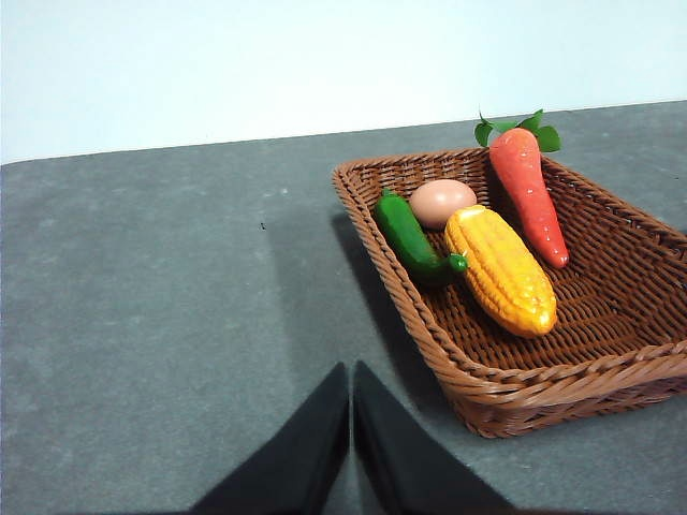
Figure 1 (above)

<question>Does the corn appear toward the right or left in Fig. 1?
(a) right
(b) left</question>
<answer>a</answer>
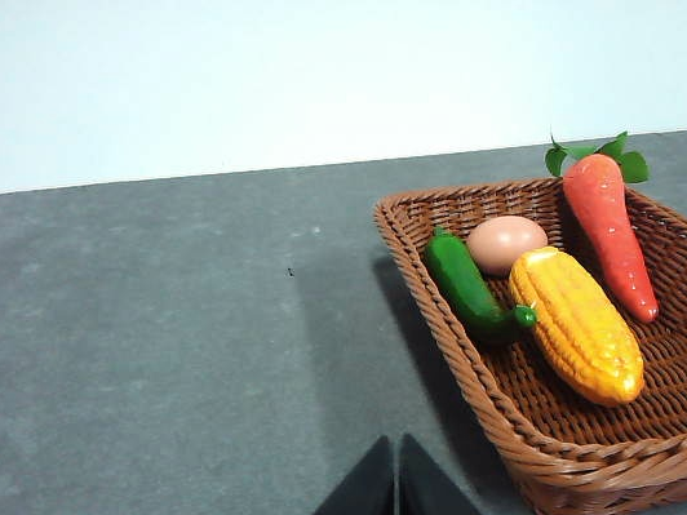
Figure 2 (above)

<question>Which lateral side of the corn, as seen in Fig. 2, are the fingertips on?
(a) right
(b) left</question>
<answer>b</answer>
